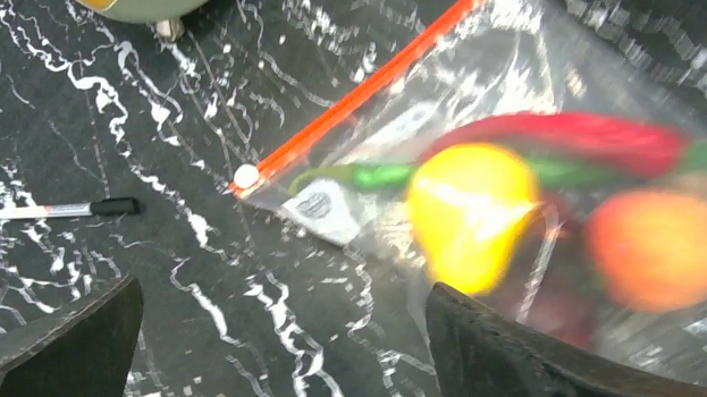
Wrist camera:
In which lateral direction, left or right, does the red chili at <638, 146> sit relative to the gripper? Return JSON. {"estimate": "right"}
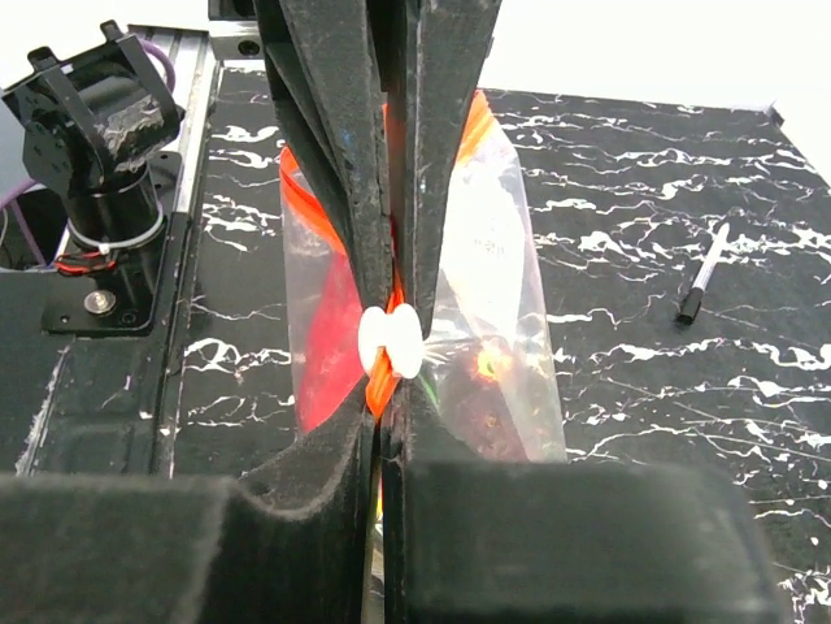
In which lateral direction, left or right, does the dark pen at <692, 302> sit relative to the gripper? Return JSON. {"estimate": "right"}
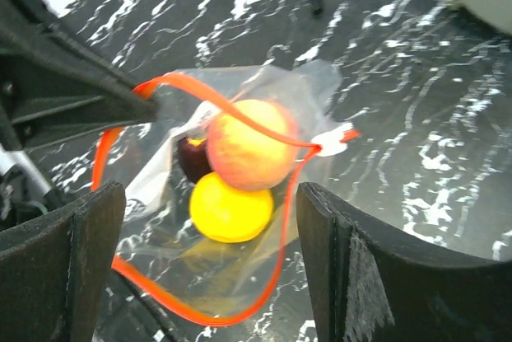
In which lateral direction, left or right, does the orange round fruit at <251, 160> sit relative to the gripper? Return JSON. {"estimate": "right"}
